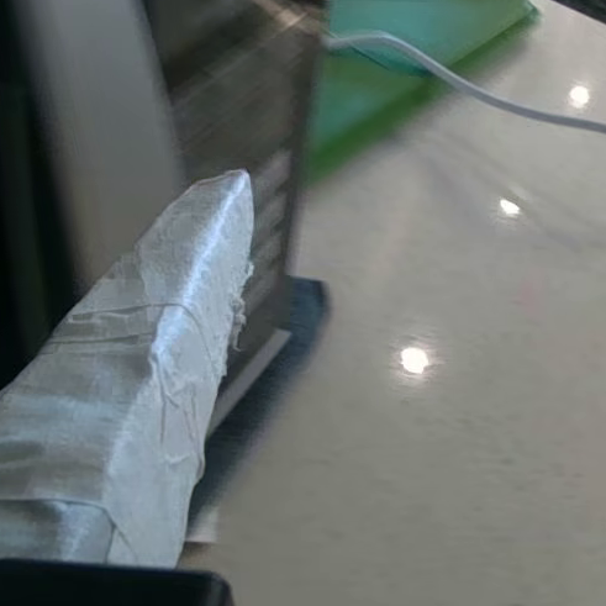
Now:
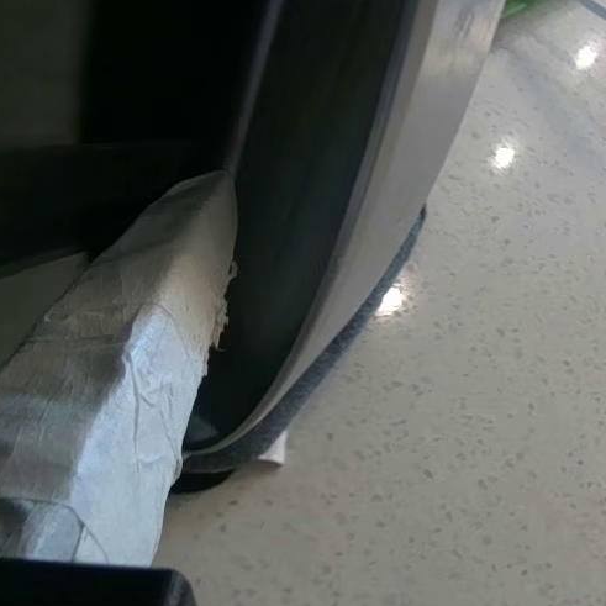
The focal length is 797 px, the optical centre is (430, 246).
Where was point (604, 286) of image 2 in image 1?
[503, 348]
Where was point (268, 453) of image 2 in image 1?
[198, 534]
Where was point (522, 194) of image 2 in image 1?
[423, 275]
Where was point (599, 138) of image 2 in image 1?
[498, 213]
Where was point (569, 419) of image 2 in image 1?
[469, 471]
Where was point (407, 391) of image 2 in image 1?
[319, 467]
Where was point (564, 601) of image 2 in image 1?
out of view
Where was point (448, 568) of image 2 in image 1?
out of view
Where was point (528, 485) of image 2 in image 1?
[431, 535]
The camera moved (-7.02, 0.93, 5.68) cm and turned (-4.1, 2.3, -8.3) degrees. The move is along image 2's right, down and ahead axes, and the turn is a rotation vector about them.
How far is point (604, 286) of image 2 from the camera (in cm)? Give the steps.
Match in image 1: (503, 348)
Lens distortion: small
Corrected for the turn = (503, 348) rotated by (4.1, -2.3, 8.3) degrees = (459, 298)
Disparity in x = 459 - 604 = -145 px
Pixels from centre = 459 - 430 = 29 px
Depth = (focal length · move right - pixels from centre · move ahead) / disparity = (797 · (-7.02) - 29 · 5.68) / (-145) = (-5594.94 - 164.72) / (-145) = -5759.66 / (-145) = 39.7 cm
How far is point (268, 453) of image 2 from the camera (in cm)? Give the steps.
Match in image 1: (198, 534)
Lens distortion: small
Corrected for the turn = (198, 534) rotated by (4.1, -2.3, 8.3) degrees = (133, 436)
Disparity in x = 133 - 268 = -135 px
Pixels from centre = 133 - 430 = -297 px
Depth = (focal length · move right - pixels from centre · move ahead) / disparity = (797 · (-7.02) - (-297) · 5.68) / (-135) = (-5594.94 - (-1686.96)) / (-135) = -3907.98 / (-135) = 28.9 cm
